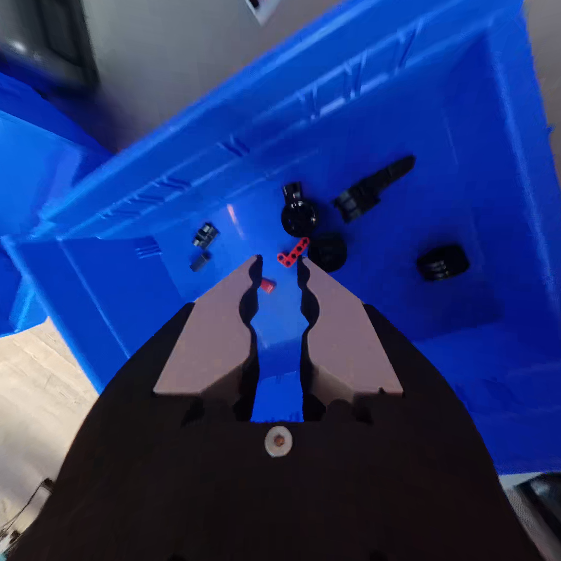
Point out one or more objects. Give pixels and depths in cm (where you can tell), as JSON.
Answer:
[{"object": "red L-shaped beam", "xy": [294, 252]}, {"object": "blue bin", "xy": [212, 170], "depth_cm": 15.2}]

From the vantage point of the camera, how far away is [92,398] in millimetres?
1365

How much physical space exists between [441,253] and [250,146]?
14.9 centimetres

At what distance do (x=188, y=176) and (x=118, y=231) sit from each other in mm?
84

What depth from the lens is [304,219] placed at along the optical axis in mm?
183

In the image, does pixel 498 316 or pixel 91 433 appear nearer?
pixel 91 433

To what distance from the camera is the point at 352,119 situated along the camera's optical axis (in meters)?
0.160

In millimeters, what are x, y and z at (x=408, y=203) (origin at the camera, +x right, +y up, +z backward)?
(99, 59, -182)

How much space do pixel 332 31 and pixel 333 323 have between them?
4.21 inches

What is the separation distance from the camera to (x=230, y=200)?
208 millimetres

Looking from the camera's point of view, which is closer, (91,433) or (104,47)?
(91,433)

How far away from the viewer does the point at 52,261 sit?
15.5 cm

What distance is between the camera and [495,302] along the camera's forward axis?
186 millimetres

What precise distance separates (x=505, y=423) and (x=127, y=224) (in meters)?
0.275

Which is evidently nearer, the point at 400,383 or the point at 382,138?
the point at 400,383

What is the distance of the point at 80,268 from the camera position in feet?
0.552

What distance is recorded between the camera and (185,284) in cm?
24.0

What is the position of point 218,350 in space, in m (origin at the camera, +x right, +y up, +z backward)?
(-0.020, -0.022, -0.075)
